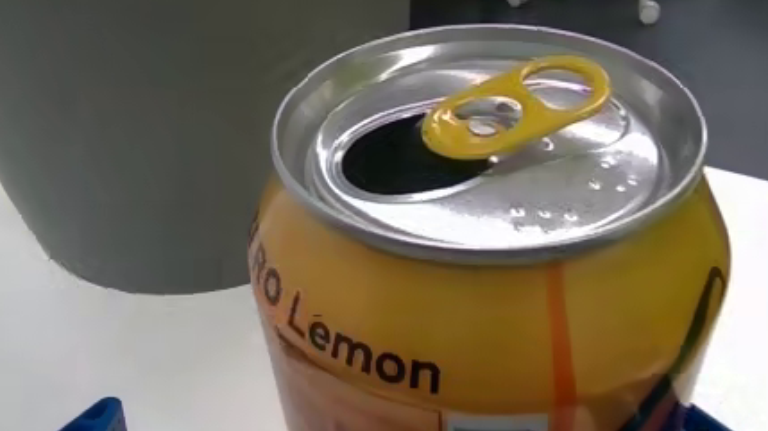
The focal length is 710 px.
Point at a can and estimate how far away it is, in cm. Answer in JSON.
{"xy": [487, 322], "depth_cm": 7.3}
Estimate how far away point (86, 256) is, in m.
0.254
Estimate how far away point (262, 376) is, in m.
0.222
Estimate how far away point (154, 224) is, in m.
0.237
